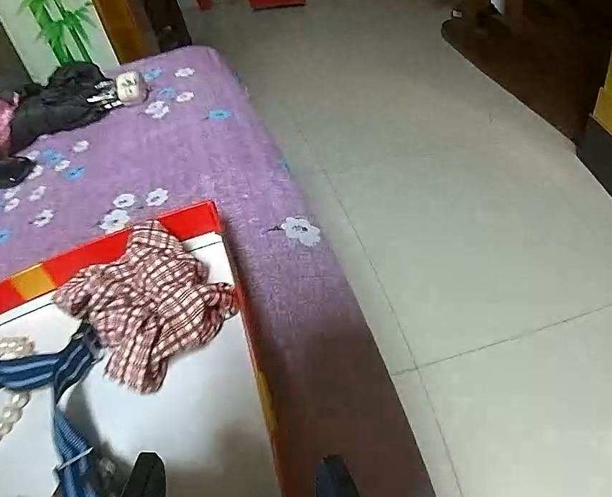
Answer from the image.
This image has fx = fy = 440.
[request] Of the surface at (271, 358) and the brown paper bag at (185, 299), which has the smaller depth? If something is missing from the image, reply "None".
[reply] None
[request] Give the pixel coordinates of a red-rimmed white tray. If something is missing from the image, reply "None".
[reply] (189, 214)
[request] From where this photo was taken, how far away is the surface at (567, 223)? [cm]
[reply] It's roughly 128.1 cm from the lens.
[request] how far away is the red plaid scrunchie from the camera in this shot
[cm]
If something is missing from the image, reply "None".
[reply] It's roughly 19.4 cm from the lens.
